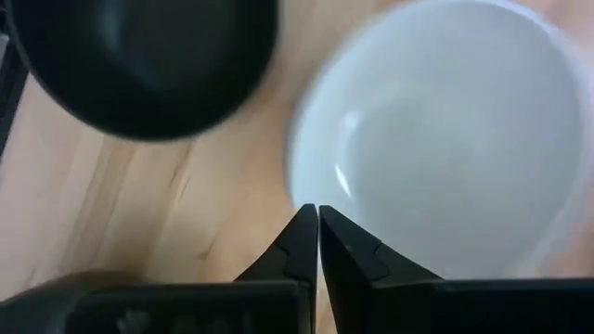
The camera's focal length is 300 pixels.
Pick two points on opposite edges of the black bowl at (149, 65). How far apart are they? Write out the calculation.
Actual span ≈ 13.4 cm
Edges: (31, 70), (264, 70)
Span in the image = 264 - 31 = 233 px
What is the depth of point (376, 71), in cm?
21.4
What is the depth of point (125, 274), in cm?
26.6
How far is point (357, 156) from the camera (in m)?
0.246
